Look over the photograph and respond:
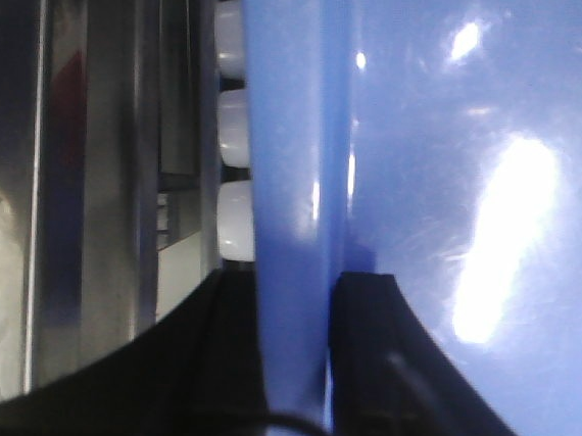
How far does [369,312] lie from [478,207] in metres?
0.048

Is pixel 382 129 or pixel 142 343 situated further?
pixel 382 129

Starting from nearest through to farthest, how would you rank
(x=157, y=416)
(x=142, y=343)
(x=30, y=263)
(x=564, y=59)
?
(x=157, y=416) → (x=142, y=343) → (x=564, y=59) → (x=30, y=263)

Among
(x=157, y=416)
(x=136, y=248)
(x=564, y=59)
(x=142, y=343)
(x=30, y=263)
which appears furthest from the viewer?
(x=136, y=248)

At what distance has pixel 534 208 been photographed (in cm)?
12.2

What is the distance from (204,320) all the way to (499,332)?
8.2 centimetres

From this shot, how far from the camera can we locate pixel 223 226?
0.210 metres

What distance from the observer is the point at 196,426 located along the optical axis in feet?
0.234

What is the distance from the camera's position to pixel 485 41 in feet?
0.377

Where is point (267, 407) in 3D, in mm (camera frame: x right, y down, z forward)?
(-3, 28, 75)

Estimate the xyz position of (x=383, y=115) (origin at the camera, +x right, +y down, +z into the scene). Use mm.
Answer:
(22, -25, 121)

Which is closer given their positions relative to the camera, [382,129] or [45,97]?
[382,129]

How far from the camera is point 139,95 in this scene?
0.217 metres

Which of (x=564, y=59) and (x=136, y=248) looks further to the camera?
(x=136, y=248)

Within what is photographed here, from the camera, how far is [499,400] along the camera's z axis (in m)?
0.134

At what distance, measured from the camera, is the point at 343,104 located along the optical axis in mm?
120

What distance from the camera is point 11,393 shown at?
173 millimetres

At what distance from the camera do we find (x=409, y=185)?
0.123 m

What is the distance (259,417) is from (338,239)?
5.2 cm

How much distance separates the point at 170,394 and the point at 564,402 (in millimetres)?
115

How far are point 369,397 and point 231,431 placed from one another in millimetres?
20

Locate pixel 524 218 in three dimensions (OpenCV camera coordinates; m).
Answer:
(0.056, 0.000, 0.123)

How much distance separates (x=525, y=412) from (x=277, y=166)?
0.326 ft
